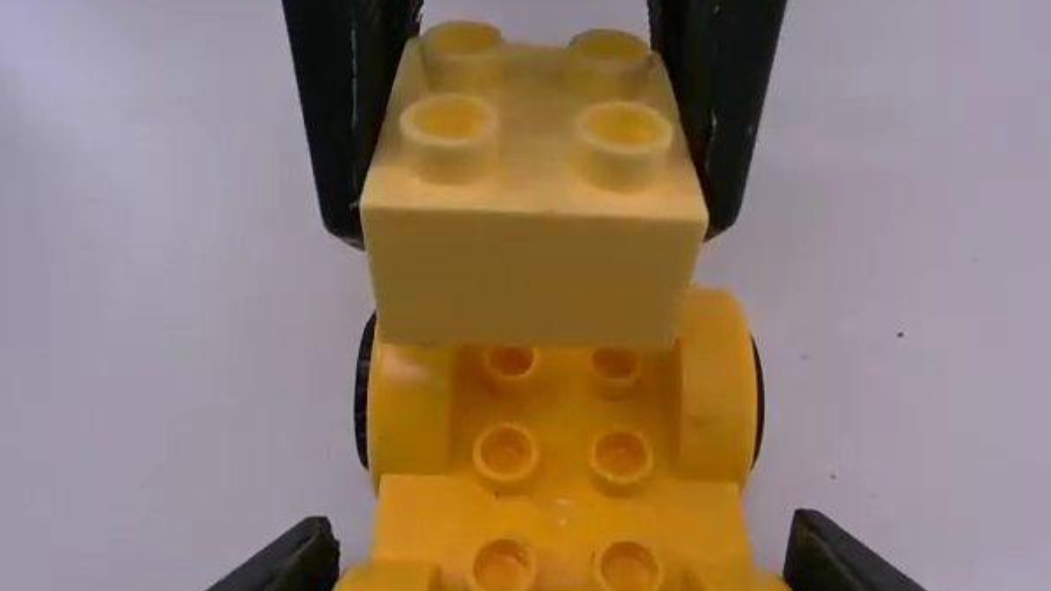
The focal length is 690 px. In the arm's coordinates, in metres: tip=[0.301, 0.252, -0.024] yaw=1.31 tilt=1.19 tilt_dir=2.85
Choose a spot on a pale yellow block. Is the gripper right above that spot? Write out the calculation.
Pale yellow block: at (531, 275)
Spot straight below the gripper: (564, 553)
Error right in the picture ≈ -0.007 m
Error up in the picture ≈ 0.014 m
Picture right, in the arm's axes = (cos(yaw), sin(yaw)) = (cos(1.31), sin(1.31)) = (0.258, 0.966)
Picture up, in the arm's axes = (-sin(yaw), cos(yaw)) = (-0.966, 0.258)
Move = error right × picture right + error up × picture up = -0.007 × (0.258, 0.966) + 0.014 × (-0.966, 0.258) = (-0.015, -0.003) m
Target = tip + move = (0.301, 0.252) + (-0.015, -0.003) = (0.286, 0.249) m
Length of the move = √((-0.015)² + (-0.003)²) = 0.015 m
Lined up (within 0.02 m)? 0.015 < 0.02, so yes
